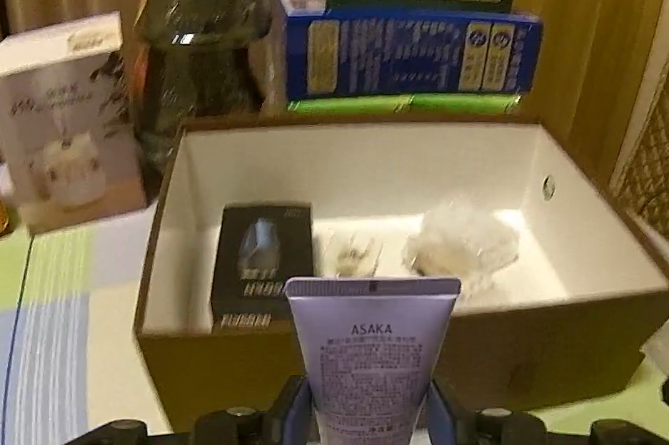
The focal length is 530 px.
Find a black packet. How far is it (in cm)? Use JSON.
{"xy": [265, 248], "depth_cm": 42.1}
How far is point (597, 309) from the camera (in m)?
0.303
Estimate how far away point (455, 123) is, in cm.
47.9
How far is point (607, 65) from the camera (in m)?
0.935
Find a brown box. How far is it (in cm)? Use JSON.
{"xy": [566, 319], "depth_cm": 30.2}
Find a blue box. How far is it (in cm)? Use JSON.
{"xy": [336, 52], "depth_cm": 49.6}
